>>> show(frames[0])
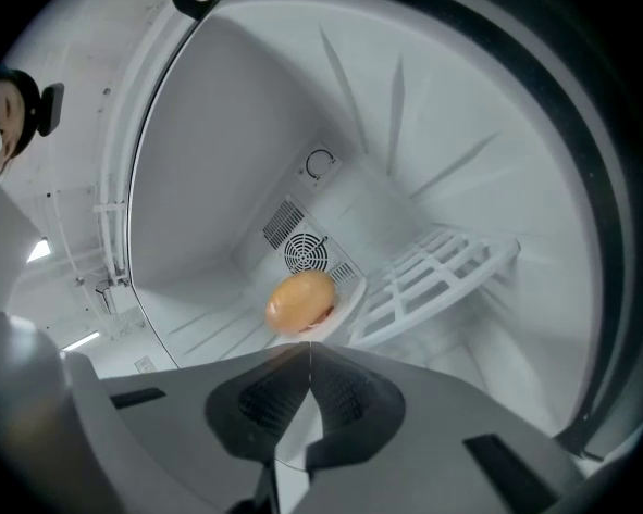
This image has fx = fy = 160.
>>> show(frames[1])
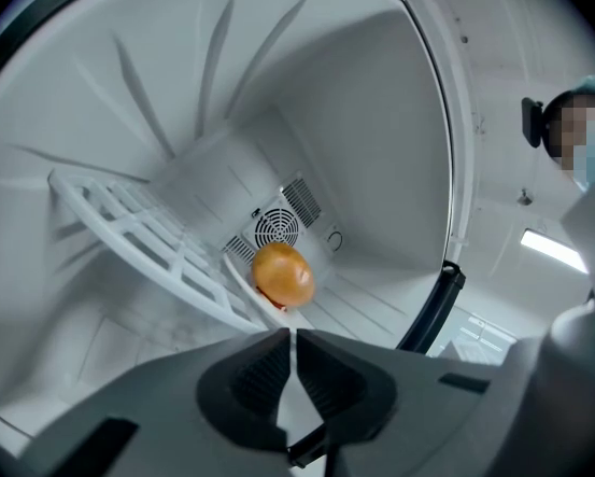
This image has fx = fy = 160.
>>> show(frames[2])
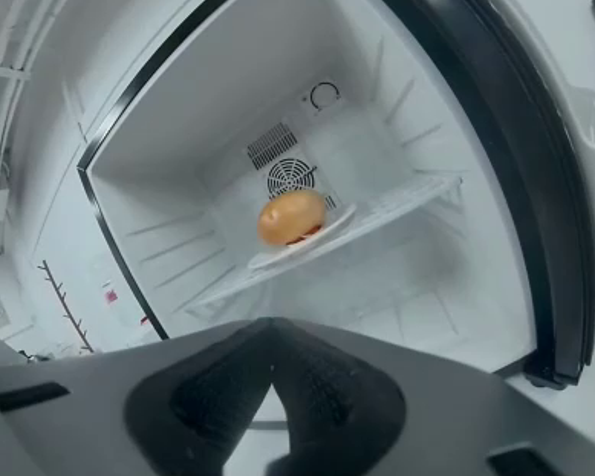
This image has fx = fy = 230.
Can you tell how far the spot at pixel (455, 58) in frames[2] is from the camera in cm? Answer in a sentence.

Along the camera's viewing axis, the spot at pixel (455, 58) in frames[2] is 9.8 cm out.

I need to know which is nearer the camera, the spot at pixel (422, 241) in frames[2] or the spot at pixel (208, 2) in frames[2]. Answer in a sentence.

Looking at the spot at pixel (422, 241) in frames[2] and the spot at pixel (208, 2) in frames[2], the camera sits closer to the spot at pixel (208, 2) in frames[2].

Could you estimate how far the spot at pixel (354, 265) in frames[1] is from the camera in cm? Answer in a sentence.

The depth of the spot at pixel (354, 265) in frames[1] is 34.4 cm.

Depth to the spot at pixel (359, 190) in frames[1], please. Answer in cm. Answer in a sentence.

From where the picture was taken, the spot at pixel (359, 190) in frames[1] is about 25.1 cm away.

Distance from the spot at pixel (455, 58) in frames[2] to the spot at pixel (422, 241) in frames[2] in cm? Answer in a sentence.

A string stretched from the spot at pixel (422, 241) in frames[2] to the spot at pixel (455, 58) in frames[2] would measure 29.2 cm.

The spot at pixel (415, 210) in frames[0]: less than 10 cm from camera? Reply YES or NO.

NO

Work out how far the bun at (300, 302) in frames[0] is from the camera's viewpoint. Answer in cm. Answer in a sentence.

In camera coordinates, the bun at (300, 302) in frames[0] has a depth of 16.3 cm.

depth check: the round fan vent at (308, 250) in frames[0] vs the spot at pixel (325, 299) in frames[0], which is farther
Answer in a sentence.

Of the round fan vent at (308, 250) in frames[0] and the spot at pixel (325, 299) in frames[0], the more distant from the viewpoint is the round fan vent at (308, 250) in frames[0].

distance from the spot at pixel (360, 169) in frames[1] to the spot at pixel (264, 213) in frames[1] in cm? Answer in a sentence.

The Euclidean distance from the spot at pixel (360, 169) in frames[1] to the spot at pixel (264, 213) in frames[1] measures 15.9 cm.

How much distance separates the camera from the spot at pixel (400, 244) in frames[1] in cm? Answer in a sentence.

The spot at pixel (400, 244) in frames[1] appears at a camera distance of 26.6 cm.

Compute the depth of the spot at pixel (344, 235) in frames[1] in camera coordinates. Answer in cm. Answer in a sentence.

From where the picture was taken, the spot at pixel (344, 235) in frames[1] is about 36.5 cm away.

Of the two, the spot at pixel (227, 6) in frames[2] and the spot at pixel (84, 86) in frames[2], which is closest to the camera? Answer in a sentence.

Between the spot at pixel (227, 6) in frames[2] and the spot at pixel (84, 86) in frames[2], the lens is nearest to the spot at pixel (227, 6) in frames[2].

